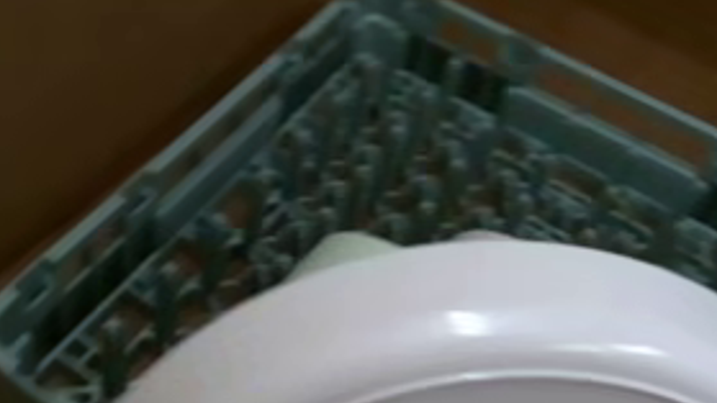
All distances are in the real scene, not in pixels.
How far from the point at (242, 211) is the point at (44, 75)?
19 centimetres.

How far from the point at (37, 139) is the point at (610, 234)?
46 centimetres.

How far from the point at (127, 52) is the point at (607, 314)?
49 centimetres.

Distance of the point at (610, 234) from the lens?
71 centimetres.

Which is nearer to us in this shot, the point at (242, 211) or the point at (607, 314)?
The point at (607, 314).

